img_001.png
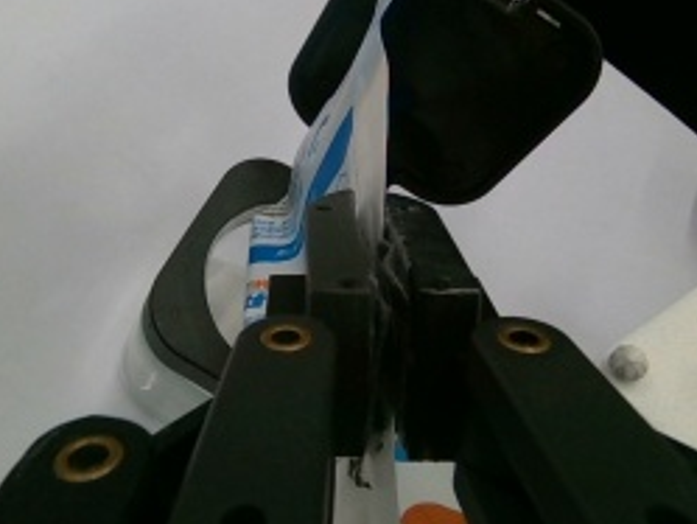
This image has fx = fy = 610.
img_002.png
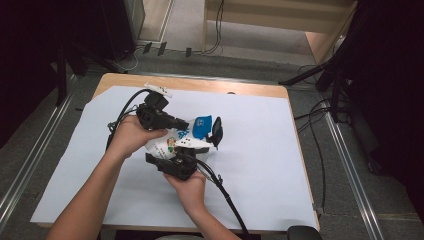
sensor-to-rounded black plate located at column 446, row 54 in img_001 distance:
6.6 inches
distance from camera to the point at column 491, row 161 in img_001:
7.2 inches
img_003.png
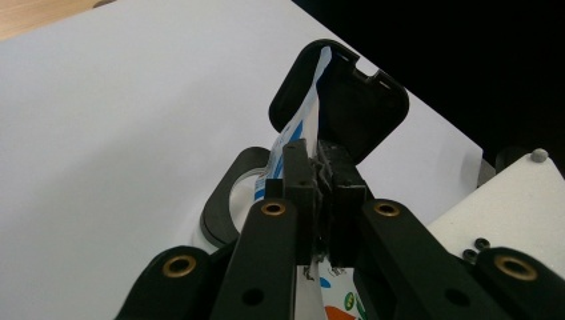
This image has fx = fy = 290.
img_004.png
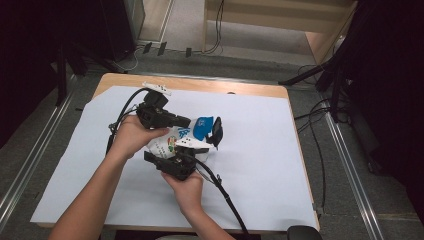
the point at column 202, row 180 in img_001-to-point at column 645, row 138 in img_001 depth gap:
6.5 inches
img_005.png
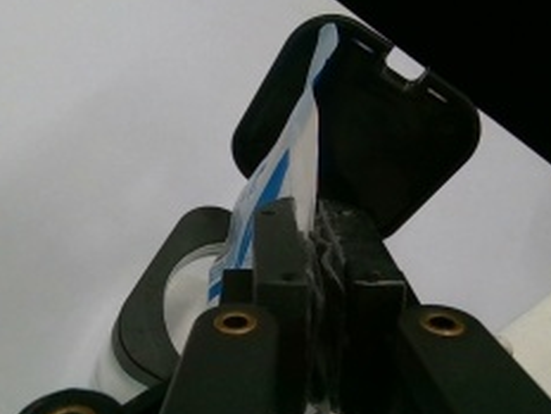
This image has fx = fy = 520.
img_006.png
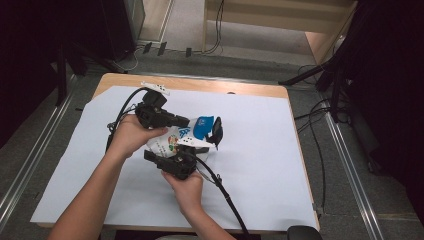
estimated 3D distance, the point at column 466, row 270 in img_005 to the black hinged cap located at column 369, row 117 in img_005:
8.9 inches
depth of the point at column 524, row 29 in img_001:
6.3 inches
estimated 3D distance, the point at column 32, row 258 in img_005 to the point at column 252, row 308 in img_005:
8.1 inches
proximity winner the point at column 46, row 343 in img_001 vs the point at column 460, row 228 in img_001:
the point at column 46, row 343 in img_001
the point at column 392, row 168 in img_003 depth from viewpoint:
14.4 inches
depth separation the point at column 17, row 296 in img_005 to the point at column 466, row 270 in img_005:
5.2 inches
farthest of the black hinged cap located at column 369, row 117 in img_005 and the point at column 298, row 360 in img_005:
the black hinged cap located at column 369, row 117 in img_005
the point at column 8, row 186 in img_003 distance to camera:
8.2 inches
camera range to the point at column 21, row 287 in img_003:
7.3 inches
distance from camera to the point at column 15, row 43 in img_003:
10.4 inches
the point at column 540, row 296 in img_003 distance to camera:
2.0 inches
